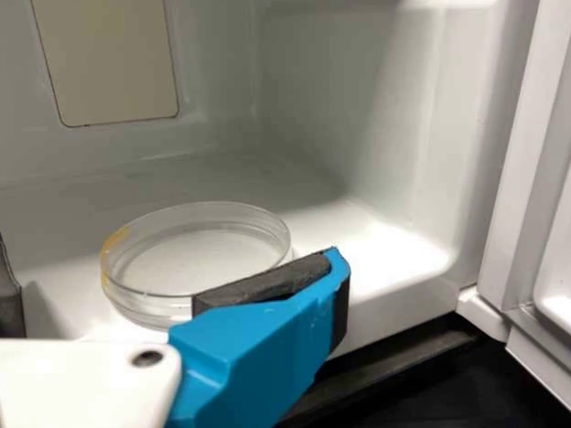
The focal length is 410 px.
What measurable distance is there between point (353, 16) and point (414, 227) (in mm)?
138

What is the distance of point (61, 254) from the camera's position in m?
0.253

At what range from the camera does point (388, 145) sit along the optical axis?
25.1cm

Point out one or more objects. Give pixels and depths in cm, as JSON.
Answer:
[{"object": "petri dish", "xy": [199, 258], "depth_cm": 22.9}, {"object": "white incubator", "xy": [377, 112], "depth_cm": 25.6}]

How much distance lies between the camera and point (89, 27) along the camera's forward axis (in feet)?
1.146

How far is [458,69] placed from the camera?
7.49 inches

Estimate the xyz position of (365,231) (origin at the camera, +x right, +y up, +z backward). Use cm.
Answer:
(5.1, -1.1, -26.0)

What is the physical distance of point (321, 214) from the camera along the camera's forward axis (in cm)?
28.9

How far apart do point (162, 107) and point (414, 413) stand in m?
0.332

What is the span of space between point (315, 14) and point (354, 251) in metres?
0.182

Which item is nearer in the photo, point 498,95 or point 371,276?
point 498,95

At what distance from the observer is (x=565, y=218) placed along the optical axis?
0.165 meters

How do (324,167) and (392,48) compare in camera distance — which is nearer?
(392,48)

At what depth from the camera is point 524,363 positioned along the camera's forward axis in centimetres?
19.9

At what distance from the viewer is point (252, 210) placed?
0.830 ft

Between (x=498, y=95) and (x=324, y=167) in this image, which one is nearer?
(x=498, y=95)

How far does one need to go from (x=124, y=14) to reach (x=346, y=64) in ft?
0.690

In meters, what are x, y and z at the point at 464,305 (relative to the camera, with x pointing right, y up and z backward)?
(0.101, -0.052, -0.235)
